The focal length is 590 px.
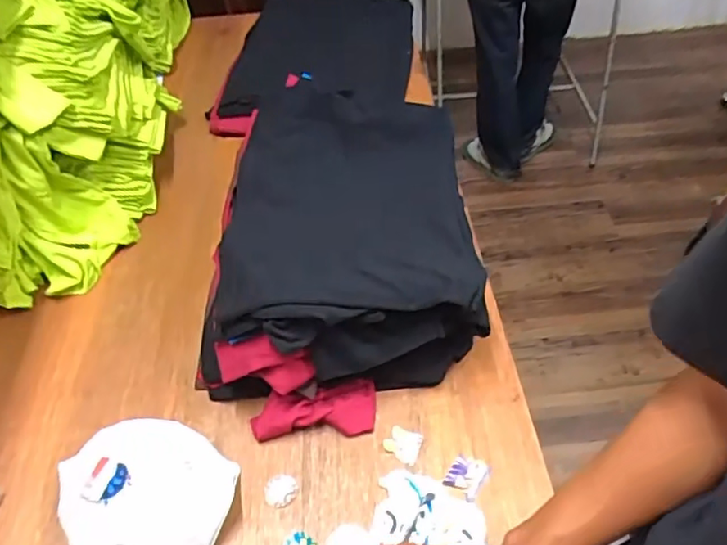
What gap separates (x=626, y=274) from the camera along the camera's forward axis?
193.0cm

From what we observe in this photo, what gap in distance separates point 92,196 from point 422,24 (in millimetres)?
1866

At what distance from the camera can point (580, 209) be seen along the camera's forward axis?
214.2 centimetres

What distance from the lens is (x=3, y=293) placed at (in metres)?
0.898

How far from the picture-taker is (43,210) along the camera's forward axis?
916mm

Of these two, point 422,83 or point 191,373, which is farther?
point 422,83

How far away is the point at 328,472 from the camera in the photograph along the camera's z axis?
73.4 cm

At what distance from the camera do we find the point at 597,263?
1969mm

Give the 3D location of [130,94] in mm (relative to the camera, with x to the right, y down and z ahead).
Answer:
(-400, -307, 1038)

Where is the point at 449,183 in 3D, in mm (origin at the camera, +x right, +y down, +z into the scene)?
(136, -140, 925)

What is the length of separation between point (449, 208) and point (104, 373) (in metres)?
0.558

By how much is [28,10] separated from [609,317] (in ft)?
5.388

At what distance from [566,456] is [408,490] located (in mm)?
975

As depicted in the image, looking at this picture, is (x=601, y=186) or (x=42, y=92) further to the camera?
(x=601, y=186)

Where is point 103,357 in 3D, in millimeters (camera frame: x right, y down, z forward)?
(-374, 123, 867)

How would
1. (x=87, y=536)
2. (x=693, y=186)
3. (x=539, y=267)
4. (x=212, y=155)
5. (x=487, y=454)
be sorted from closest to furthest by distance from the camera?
1. (x=87, y=536)
2. (x=487, y=454)
3. (x=212, y=155)
4. (x=539, y=267)
5. (x=693, y=186)

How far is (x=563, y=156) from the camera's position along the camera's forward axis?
7.720ft

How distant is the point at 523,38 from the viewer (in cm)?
196.1

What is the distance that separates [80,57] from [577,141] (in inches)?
79.82

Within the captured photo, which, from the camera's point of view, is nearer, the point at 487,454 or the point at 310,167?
the point at 487,454

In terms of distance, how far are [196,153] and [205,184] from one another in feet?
0.250

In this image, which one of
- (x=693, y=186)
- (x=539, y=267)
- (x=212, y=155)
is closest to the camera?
(x=212, y=155)

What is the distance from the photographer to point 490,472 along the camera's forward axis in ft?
2.347
